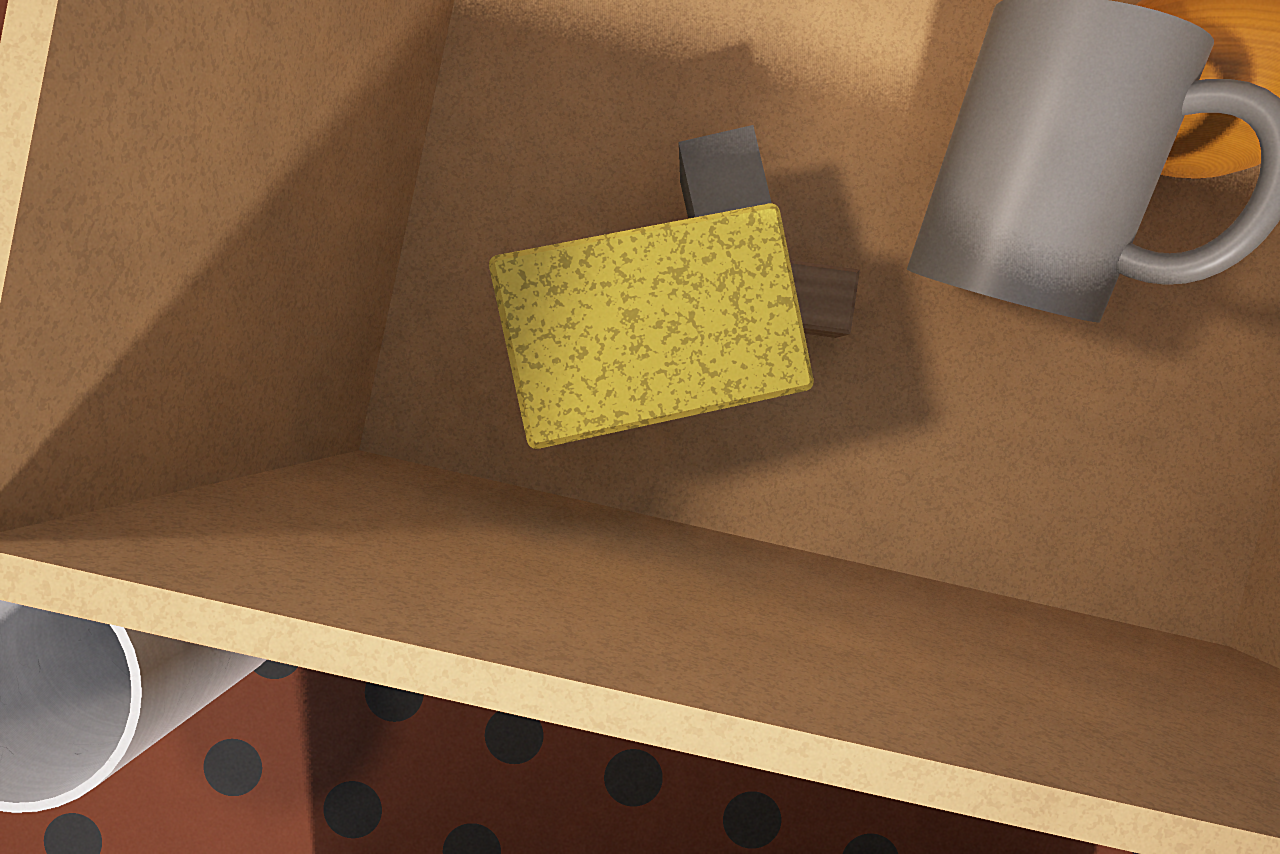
From where the camera is, is the mug at pixel column 1081, row 156 the more distant one compared to the spot at column 504, row 363?
Answer: No
What is the distance between the camera and the sponge at pixel column 651, row 324?
Answer: 10.7 in
What's the depth to the spot at column 508, row 402?
Answer: 14.4 in
how far away is the spot at column 935, row 385 from the camera in this shot
Answer: 14.4 in
How far away does the spot at column 984, row 21 sit from the point where this was shot?
Answer: 14.1 in
